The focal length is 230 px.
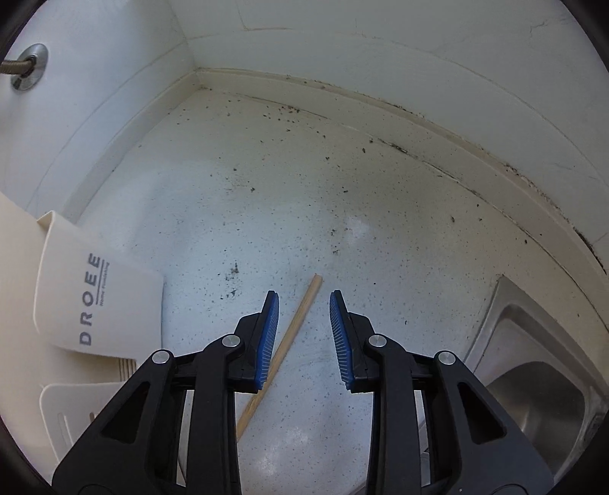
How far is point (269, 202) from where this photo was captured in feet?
0.64

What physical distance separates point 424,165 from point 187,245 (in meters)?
0.23

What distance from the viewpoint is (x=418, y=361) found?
70mm

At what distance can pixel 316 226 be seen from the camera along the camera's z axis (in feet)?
0.59

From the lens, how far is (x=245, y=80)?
0.841 ft

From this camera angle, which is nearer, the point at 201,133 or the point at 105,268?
the point at 105,268

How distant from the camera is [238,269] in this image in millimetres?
175

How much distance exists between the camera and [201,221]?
0.20m

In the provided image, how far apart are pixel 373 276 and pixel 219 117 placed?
0.865ft

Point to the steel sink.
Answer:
(540, 385)

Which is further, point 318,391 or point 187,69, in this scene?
point 187,69

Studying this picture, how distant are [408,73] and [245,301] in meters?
0.23

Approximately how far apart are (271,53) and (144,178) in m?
0.22

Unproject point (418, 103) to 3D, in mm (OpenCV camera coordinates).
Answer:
(106, -126, 169)

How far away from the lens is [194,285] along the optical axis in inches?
6.86

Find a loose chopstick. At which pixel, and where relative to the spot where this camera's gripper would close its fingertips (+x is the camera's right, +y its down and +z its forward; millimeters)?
(283, 348), offset (-14, 37, 19)

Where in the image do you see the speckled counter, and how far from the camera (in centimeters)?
(266,182), 20.3 centimeters

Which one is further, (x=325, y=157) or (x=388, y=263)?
(x=325, y=157)

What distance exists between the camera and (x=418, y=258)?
0.524 ft

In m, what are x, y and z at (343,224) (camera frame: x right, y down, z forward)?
(0.031, -0.013, 0.178)
